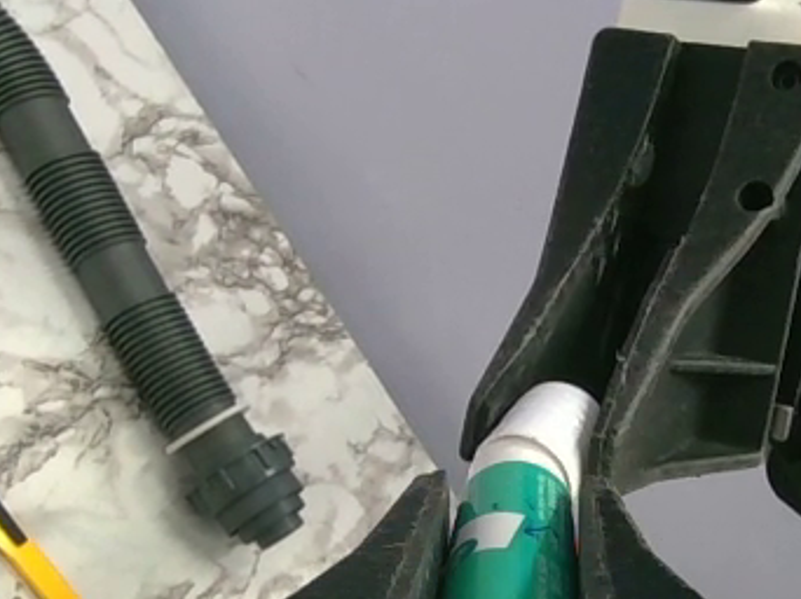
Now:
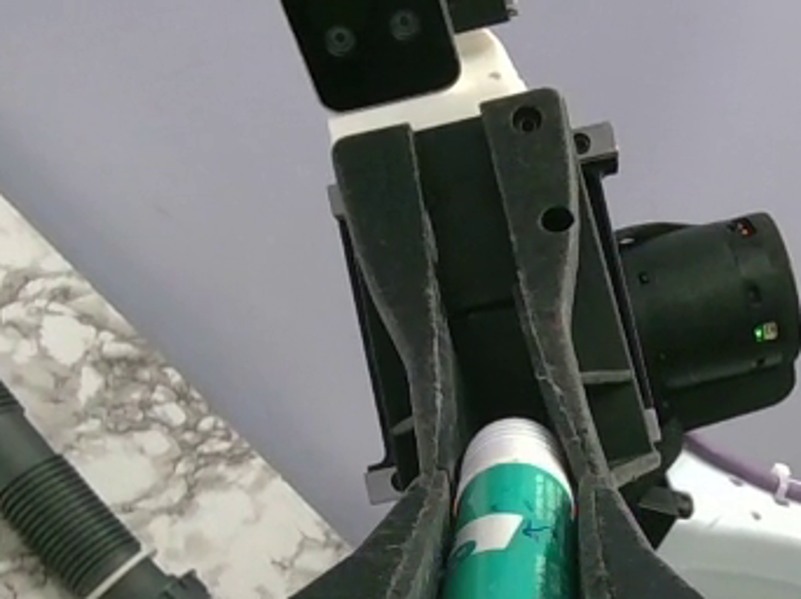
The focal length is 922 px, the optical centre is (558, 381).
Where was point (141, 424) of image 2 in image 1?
[246, 282]
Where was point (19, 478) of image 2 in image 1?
[132, 309]
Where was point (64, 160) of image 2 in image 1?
[214, 3]
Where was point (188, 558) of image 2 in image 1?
[272, 422]
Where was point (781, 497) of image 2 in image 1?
moved
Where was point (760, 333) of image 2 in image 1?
moved
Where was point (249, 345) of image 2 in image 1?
[361, 225]
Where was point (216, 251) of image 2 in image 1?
[347, 124]
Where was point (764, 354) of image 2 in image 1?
moved
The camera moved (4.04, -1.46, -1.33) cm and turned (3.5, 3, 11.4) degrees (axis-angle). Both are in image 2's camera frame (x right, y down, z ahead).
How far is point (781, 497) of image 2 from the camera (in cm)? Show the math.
Same point in image 1: it moved, so can't triangulate
Depth by eye ≈ 40.3 cm
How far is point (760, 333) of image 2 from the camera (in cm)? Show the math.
Same point in image 1: it moved, so can't triangulate
Depth by eye ≈ 31.7 cm
